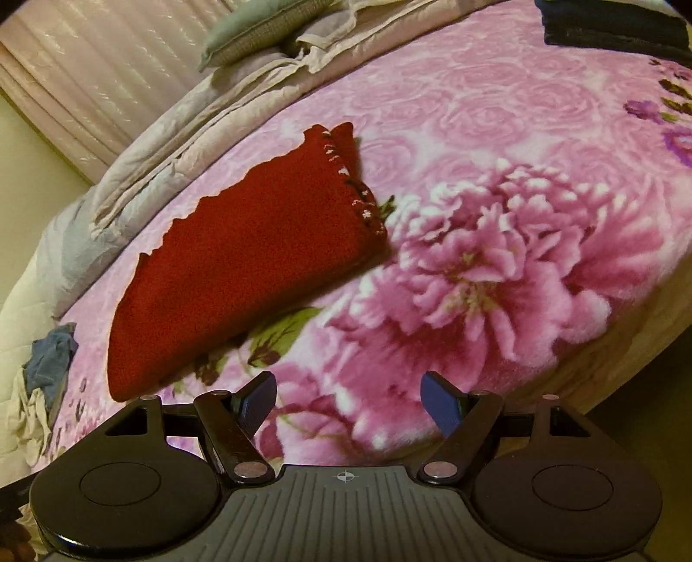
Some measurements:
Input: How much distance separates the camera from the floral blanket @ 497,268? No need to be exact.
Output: around 23 centimetres
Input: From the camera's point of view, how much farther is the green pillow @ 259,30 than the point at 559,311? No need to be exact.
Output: around 37 centimetres
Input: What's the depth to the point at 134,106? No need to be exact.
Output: around 137 centimetres
